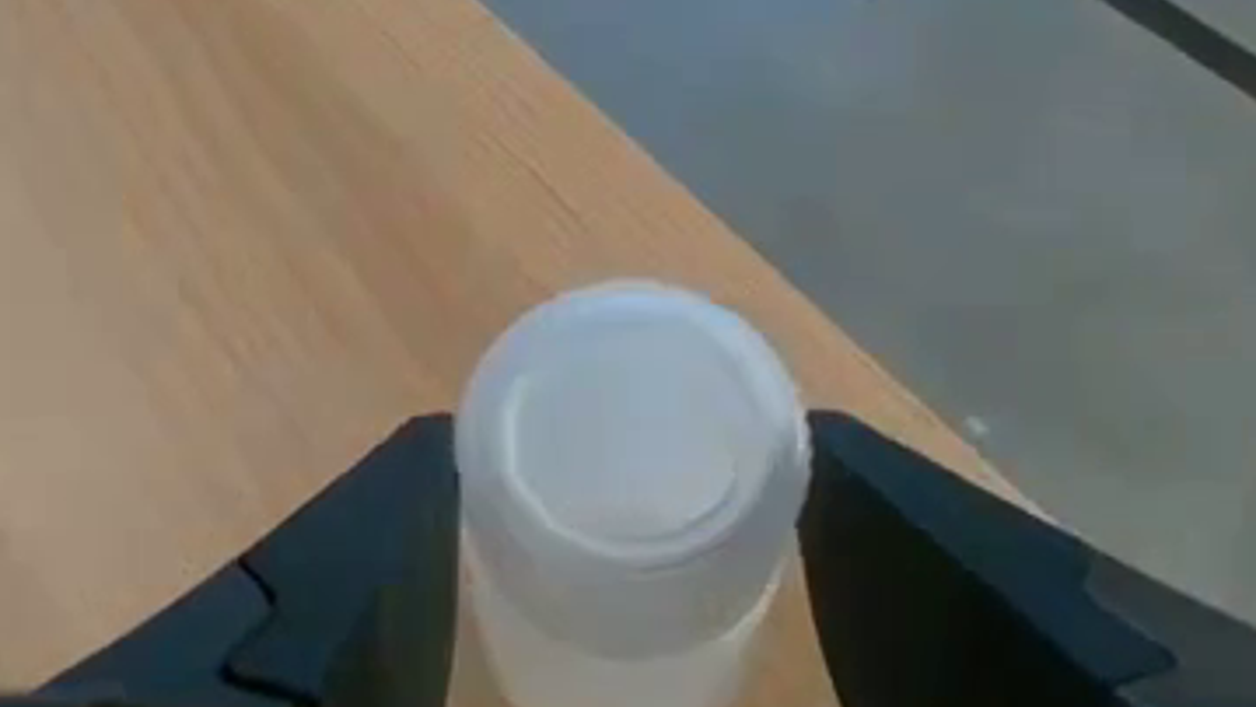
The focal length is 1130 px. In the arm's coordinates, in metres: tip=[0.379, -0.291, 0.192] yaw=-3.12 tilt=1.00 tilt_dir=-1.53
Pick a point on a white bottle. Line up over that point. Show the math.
White bottle: at (634, 432)
Going straight down, the gripper lands at: (645, 454)
Error right in the picture ≈ -0.002 m
Error up in the picture ≈ -0.004 m
Picture right, in the arm's axes = (cos(yaw), sin(yaw)) = (cos(-3.12), sin(-3.12)) = (-1.000, -0.022)
Picture up, in the arm's axes = (-sin(yaw), cos(yaw)) = (0.022, -1.000)
Move = error right * picture right + error up * picture up = -0.002 * (-1.000, -0.022) + (-0.004) * (0.022, -1.000) = (0.002, 0.004) m
Target = tip + move = (0.379, -0.291) + (0.002, 0.004) = (0.381, -0.287) m
Distance to move = sqrt(0.002^2 + 0.004^2) = 0.004 m
Already lined up (within 0.02 m)? 0.004 < 0.02, so yes
